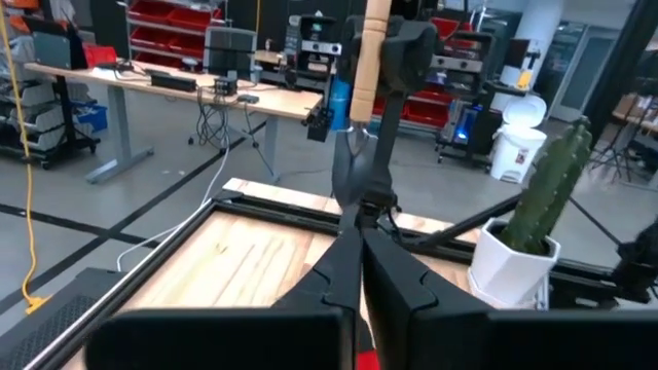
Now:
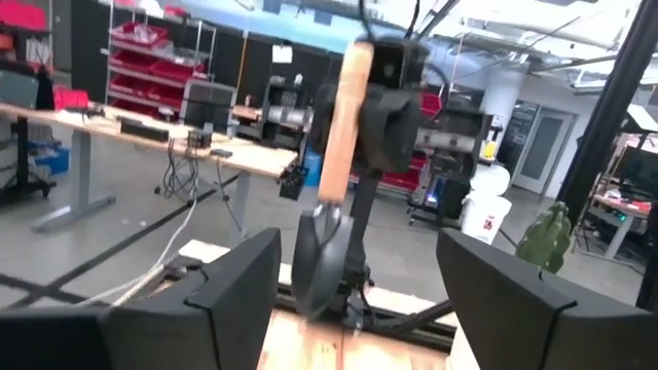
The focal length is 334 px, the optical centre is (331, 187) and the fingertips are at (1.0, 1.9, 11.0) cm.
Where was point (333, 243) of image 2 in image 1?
[363, 153]
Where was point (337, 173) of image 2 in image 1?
[364, 101]
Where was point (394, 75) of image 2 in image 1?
[412, 3]
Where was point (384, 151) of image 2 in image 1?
[402, 76]
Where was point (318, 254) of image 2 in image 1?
[351, 160]
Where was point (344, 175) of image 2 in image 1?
[370, 103]
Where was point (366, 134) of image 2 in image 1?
[387, 61]
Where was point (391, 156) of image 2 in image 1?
[409, 80]
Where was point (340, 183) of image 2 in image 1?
[367, 110]
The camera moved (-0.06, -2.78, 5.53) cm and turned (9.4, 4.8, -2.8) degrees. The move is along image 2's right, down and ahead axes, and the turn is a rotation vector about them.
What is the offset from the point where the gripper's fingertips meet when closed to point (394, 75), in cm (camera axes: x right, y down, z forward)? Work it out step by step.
Match in image 1: (412, 3)
Lens distortion: small
Corrected for the turn = (412, 3) rotated by (-9.4, -4.8, 2.8) degrees = (385, 74)
Shift in x = 385 - 394 = -9 px, too small to triangulate
Estimated depth ≈ 28.5 cm
Right of the camera = (x - centre x) × depth / focal length = (394 - 331) × 28.5 / 334 = 5.4 cm
Down from the camera = (y - centre y) × depth / focal length = (75 - 187) × 28.5 / 334 = -9.6 cm
From the fingertips = (right, down, depth) - fingertips = (5.4, -9.6, 28.5) - (1.0, 1.9, 11.0) = (4.4, -11.5, 17.5) cm
Between the fingers? no
